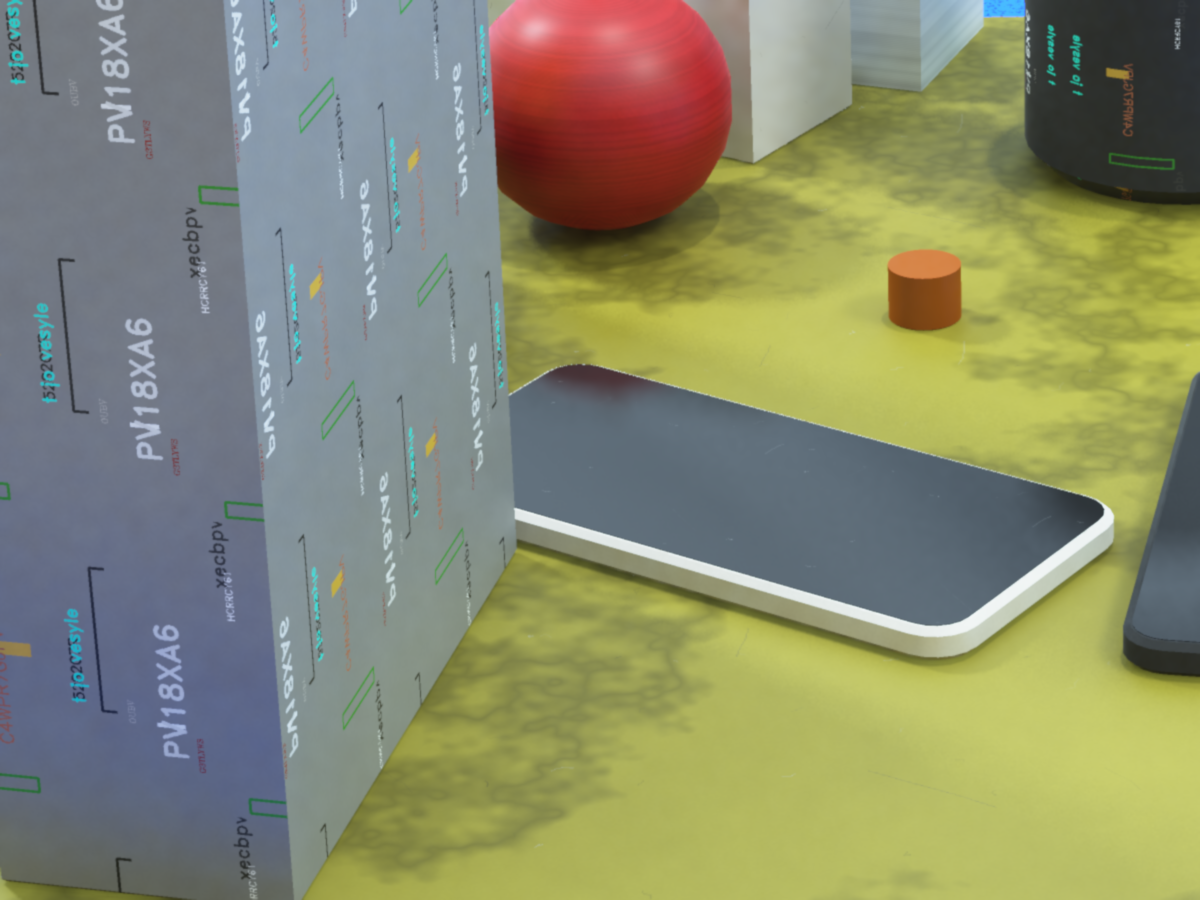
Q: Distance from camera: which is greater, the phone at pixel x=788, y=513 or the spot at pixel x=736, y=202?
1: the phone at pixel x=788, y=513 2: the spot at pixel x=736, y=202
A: 2
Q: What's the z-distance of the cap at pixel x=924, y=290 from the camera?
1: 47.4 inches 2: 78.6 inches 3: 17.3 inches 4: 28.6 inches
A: 1
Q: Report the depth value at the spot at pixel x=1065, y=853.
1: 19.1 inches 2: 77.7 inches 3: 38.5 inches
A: 3
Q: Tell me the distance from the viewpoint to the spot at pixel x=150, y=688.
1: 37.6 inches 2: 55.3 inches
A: 1
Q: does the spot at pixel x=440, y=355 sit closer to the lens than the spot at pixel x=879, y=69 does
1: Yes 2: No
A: 1
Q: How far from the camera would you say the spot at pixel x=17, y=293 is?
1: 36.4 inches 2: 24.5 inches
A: 1
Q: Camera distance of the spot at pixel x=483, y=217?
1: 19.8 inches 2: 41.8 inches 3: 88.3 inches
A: 2
